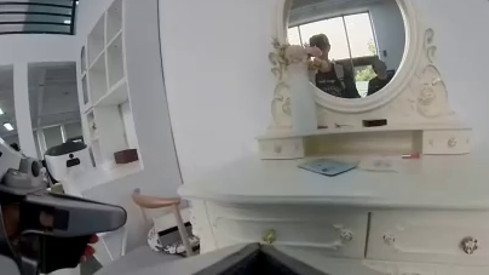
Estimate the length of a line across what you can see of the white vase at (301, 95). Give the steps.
Actual span ≈ 23.6 cm
Opposite edges: (298, 63), (305, 132)
Span in pixels = √((305 − 298)² + (132 − 63)²) = 69 px
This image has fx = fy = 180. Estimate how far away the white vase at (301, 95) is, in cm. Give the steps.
Distance = focal length × actual span / span in pixels = 180 × 23.6 / 69 = 61.6 cm
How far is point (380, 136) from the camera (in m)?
0.587
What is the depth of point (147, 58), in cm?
87.7
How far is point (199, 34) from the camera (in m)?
0.810
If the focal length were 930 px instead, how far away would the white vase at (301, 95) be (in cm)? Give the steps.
Distance = focal length × actual span / span in pixels = 930 × 23.6 / 69 = 318.1 cm
